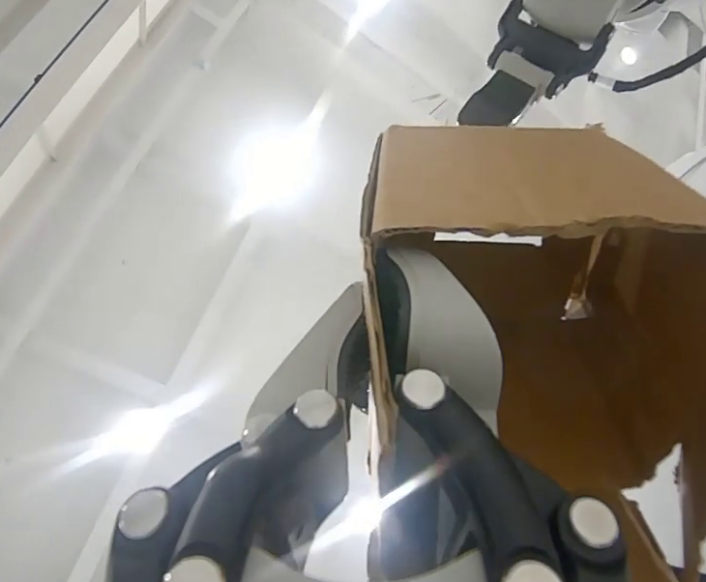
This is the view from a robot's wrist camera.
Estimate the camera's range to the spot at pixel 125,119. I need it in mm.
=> The spot at pixel 125,119 sits about 3848 mm away.
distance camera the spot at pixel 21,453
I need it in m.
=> About 3.471 m from the camera.
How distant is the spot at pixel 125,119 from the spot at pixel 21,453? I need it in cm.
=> They're about 280.5 cm apart.
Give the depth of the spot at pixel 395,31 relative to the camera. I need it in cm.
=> 418.7 cm, roughly.
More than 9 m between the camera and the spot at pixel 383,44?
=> no
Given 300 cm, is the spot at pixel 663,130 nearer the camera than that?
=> no
